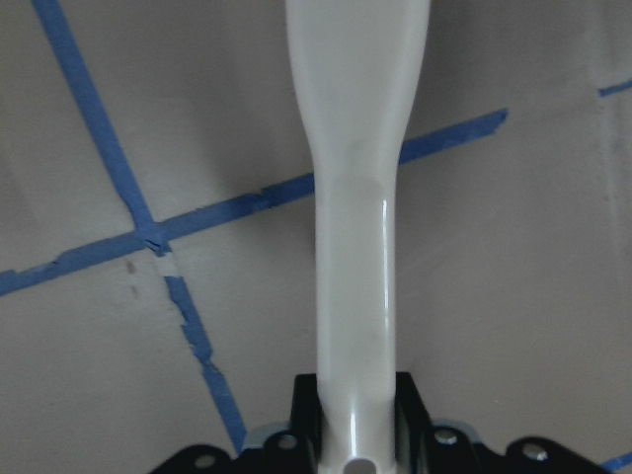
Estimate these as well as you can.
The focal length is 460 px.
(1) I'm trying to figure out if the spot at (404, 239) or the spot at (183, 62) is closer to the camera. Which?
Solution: The spot at (183, 62)
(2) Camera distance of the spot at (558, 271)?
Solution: Roughly 0.248 m
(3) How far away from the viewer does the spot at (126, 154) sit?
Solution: Roughly 0.200 m
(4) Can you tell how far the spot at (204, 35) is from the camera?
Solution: Roughly 0.193 m
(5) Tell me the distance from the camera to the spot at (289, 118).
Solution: Roughly 0.207 m
